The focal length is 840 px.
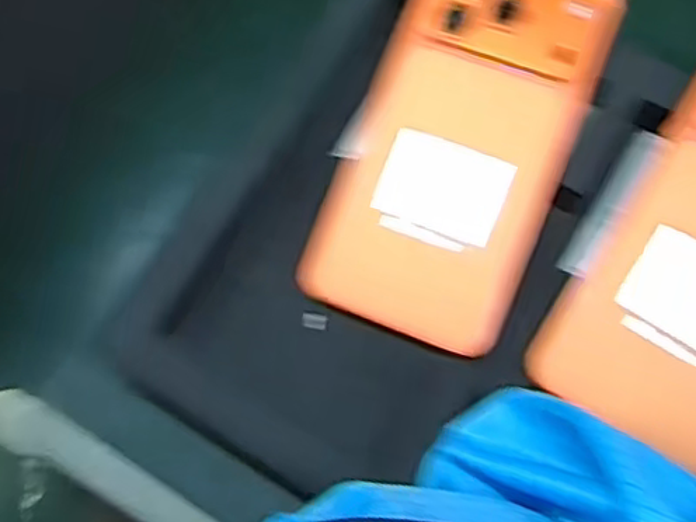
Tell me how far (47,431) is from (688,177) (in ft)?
0.901

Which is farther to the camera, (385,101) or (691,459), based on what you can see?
(385,101)

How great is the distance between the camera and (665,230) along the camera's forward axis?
0.321m

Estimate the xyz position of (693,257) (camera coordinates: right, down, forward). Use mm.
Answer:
(130, -1, 318)

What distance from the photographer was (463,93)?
343mm

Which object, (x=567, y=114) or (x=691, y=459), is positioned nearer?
(x=691, y=459)

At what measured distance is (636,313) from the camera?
0.324m

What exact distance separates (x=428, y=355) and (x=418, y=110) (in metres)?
0.100

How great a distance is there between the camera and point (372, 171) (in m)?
0.341

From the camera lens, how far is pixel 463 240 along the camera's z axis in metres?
0.331

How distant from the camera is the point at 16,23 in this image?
0.328m

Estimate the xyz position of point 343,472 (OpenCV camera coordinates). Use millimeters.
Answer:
(-2, 79, 316)

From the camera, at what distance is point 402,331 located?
1.089 feet

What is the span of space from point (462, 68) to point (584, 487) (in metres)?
0.173

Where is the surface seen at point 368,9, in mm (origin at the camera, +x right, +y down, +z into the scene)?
(9, -110, 364)

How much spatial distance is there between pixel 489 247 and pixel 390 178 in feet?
0.157

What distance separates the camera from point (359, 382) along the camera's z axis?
0.331 metres

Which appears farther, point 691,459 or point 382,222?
point 382,222

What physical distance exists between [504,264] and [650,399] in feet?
0.237

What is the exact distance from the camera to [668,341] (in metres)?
0.320

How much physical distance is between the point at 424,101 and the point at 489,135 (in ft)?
0.098
